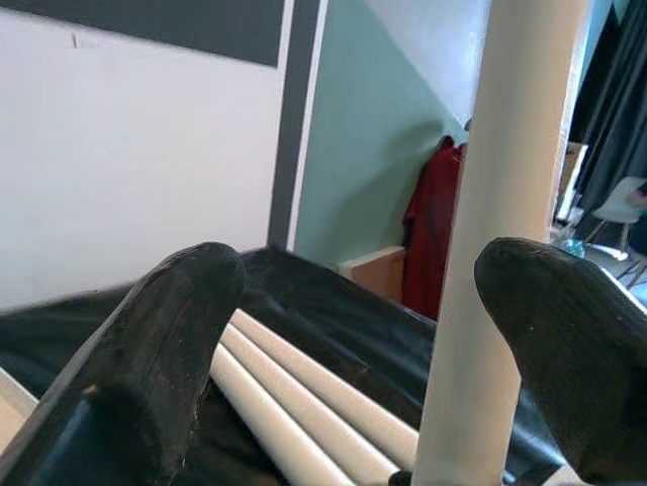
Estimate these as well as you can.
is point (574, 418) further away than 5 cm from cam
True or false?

True.

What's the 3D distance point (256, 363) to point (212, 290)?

Roughly 39.2 cm.

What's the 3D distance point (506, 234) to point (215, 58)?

Roughly 70.3 cm.

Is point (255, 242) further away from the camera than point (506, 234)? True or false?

True.

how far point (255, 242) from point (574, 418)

Roughly 86.1 cm.

